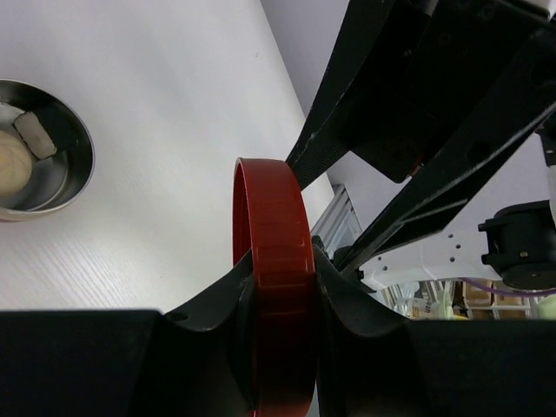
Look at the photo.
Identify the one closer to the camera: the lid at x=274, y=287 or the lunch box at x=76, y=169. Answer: lid
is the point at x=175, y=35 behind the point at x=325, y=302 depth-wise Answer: yes
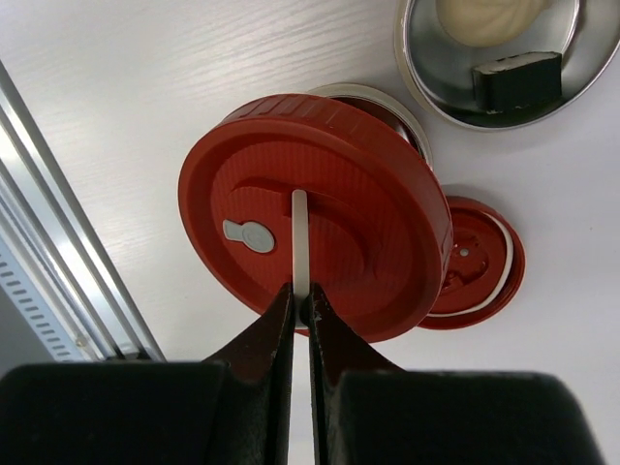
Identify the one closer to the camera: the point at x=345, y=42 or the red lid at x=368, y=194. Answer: red lid at x=368, y=194
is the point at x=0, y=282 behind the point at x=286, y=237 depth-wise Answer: yes
